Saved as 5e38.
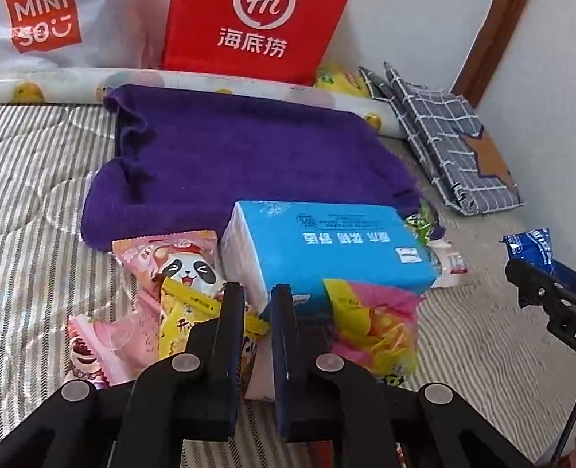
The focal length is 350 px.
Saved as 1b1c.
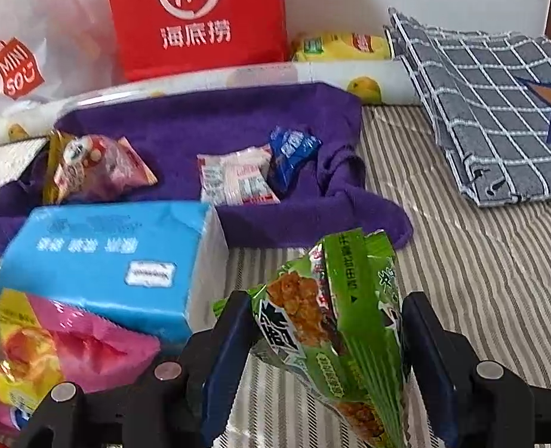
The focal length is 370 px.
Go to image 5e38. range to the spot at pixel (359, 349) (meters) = 0.200
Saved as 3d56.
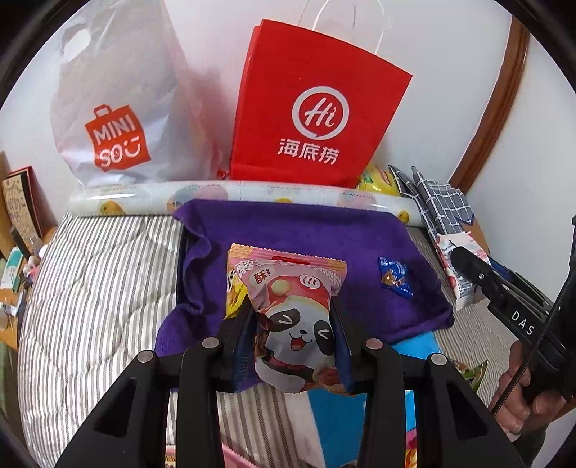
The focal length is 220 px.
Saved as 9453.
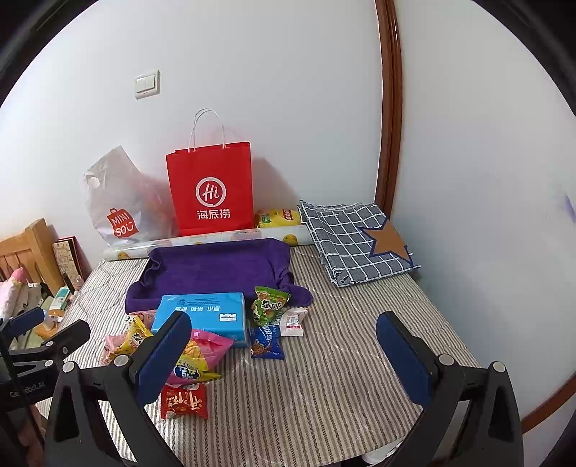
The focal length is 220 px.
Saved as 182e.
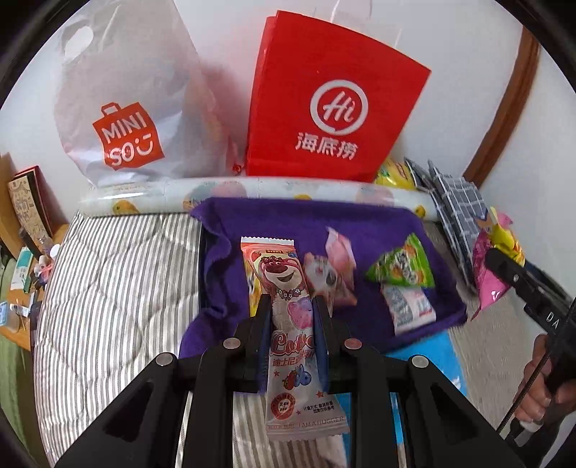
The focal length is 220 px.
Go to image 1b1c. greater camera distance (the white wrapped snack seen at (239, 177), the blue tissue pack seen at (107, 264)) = white wrapped snack
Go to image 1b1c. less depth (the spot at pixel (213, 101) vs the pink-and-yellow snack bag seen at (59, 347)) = pink-and-yellow snack bag seen at (59, 347)
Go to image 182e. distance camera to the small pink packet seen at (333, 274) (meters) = 0.191
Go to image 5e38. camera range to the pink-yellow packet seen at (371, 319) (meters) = 0.211
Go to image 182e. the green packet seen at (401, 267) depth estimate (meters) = 0.244
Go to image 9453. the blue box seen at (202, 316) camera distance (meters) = 0.320
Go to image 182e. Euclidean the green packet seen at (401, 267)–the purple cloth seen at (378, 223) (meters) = 0.114
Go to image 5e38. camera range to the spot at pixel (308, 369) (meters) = 0.084
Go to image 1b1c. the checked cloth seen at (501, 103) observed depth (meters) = 0.335
